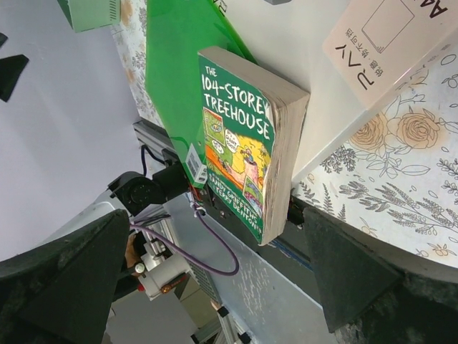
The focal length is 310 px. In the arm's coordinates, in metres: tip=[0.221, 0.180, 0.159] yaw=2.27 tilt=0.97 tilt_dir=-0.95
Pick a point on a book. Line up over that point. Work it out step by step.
Book: at (253, 103)
Where the gripper would land: (404, 107)
Error right in the picture ≈ -0.102 m
Error up in the picture ≈ -0.034 m
Picture right, in the arm's axes = (cos(yaw), sin(yaw)) = (cos(2.27), sin(2.27)) = (-0.644, 0.765)
Picture up, in the arm's axes = (-sin(yaw), cos(yaw)) = (-0.765, -0.644)
Move = error right × picture right + error up × picture up = -0.102 × (-0.644, 0.765) + (-0.034) × (-0.765, -0.644) = (0.092, -0.056) m
Goal = tip + move = (0.221, 0.180) + (0.092, -0.056) = (0.313, 0.124) m
Distance to move = √(0.092² + (-0.056)²) = 0.108 m
Lined up already (within 0.02 m)? 0.108 ≥ 0.02, so no
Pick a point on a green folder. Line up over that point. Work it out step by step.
Green folder: at (188, 24)
Where the gripper would land: (404, 107)
Error right in the picture ≈ -0.277 m
Error up in the picture ≈ -0.026 m (measured in the arm's xy plane; from this camera angle, the point appears above the landing spot)
Picture right, in the arm's axes = (cos(yaw), sin(yaw)) = (cos(2.27), sin(2.27)) = (-0.644, 0.765)
Picture up, in the arm's axes = (-sin(yaw), cos(yaw)) = (-0.765, -0.644)
Move = error right × picture right + error up × picture up = -0.277 × (-0.644, 0.765) + (-0.026) × (-0.765, -0.644) = (0.198, -0.195) m
Goal = tip + move = (0.221, 0.180) + (0.198, -0.195) = (0.419, -0.015) m
Distance to move = √(0.198² + (-0.195)²) = 0.278 m
Lined up already (within 0.02 m)? 0.278 ≥ 0.02, so no
